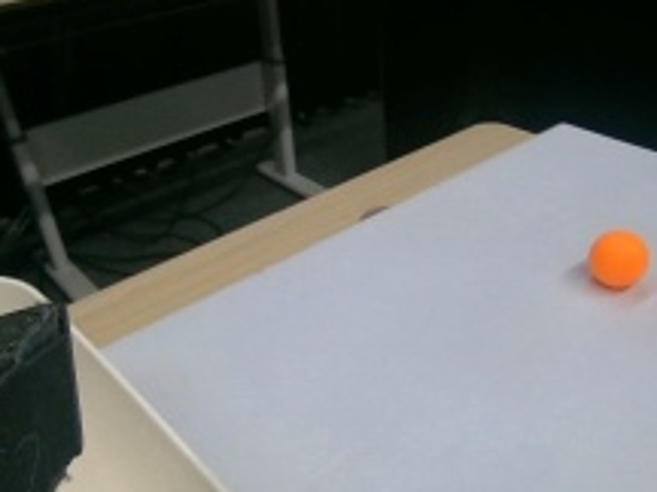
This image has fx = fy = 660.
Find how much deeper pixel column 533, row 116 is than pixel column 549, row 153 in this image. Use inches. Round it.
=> 20
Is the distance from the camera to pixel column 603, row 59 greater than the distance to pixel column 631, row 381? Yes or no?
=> yes
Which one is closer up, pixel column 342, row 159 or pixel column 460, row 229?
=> pixel column 460, row 229
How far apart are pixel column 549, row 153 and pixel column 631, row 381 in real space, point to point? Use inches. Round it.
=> 12
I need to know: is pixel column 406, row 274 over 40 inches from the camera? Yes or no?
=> no
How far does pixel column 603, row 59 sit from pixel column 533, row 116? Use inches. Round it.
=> 7
